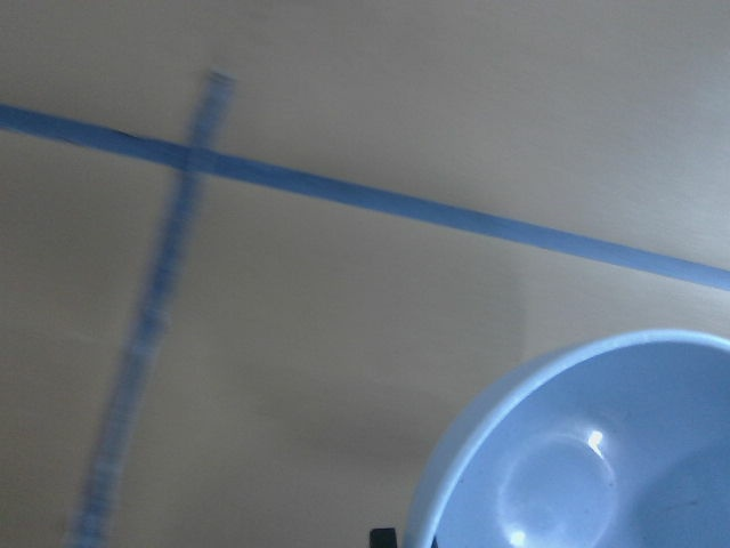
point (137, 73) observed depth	222 millimetres
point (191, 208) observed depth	225 millimetres
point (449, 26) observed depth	242 millimetres
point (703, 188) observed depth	266 millimetres
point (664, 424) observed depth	186 millimetres
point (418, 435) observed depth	242 millimetres
